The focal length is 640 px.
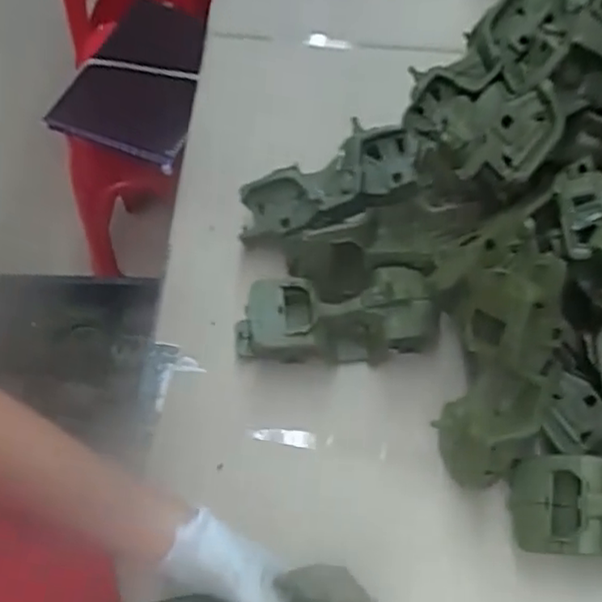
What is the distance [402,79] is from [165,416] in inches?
22.82

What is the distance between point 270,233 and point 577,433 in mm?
348

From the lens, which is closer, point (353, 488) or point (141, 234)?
point (353, 488)

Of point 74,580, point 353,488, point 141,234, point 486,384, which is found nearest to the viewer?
point 74,580

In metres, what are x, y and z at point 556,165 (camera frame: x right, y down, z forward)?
(0.224, -0.110, 0.602)

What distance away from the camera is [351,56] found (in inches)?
35.46

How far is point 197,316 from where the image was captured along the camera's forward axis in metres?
0.66

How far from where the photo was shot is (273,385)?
0.62 m

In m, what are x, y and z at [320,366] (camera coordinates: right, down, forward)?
(0.018, 0.067, 0.622)

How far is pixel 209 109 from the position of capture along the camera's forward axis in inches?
47.74

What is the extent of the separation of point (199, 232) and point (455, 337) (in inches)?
11.32

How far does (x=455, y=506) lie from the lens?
55.4 cm

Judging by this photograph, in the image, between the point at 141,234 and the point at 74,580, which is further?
the point at 141,234

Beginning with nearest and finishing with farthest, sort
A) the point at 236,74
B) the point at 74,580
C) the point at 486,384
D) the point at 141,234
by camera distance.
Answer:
the point at 74,580
the point at 486,384
the point at 236,74
the point at 141,234

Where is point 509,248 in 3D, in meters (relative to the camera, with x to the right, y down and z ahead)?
(0.176, -0.039, 0.565)

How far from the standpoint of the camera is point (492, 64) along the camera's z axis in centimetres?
73.8

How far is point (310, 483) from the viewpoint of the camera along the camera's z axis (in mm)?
575

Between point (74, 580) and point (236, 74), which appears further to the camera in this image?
point (236, 74)

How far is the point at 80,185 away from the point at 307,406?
87.7cm

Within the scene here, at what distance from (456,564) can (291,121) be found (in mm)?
772

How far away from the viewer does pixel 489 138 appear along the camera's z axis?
1.932 ft

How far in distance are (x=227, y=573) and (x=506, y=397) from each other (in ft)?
0.86

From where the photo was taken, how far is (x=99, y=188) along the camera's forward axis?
4.217 feet
